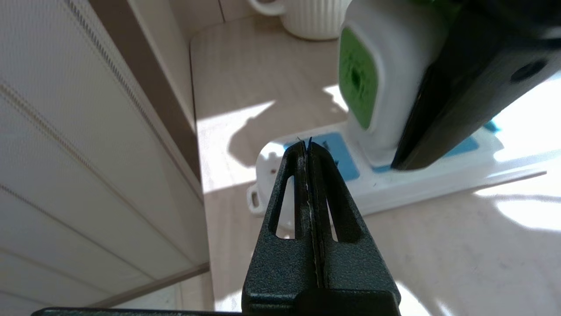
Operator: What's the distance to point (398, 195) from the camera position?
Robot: About 14.8 cm from the camera.
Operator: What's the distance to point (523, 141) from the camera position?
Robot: About 14.6 cm from the camera.
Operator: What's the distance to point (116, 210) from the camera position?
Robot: About 57.2 cm from the camera.
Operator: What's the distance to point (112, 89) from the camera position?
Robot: About 38.7 cm from the camera.
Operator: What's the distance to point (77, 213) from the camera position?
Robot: About 54.2 cm from the camera.
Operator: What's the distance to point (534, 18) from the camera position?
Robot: About 6.0 cm from the camera.
